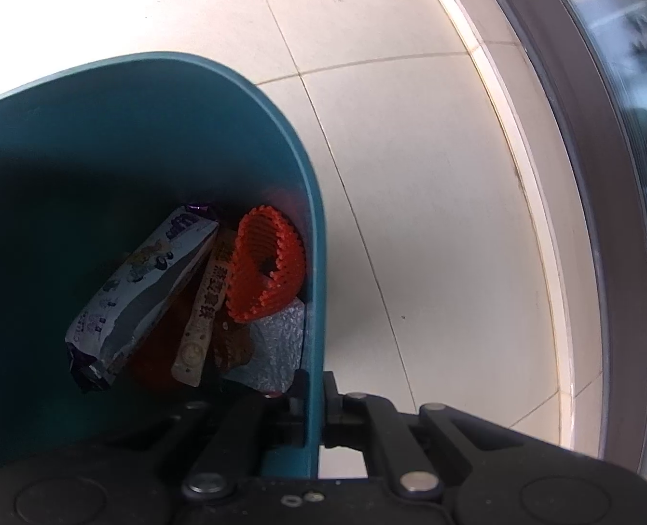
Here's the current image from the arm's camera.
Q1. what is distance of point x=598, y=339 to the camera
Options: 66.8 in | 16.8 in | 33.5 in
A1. 16.8 in

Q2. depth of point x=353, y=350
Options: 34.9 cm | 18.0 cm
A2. 34.9 cm

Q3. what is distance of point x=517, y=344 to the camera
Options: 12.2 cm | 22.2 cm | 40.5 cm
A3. 40.5 cm

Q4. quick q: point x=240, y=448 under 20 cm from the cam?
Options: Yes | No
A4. Yes

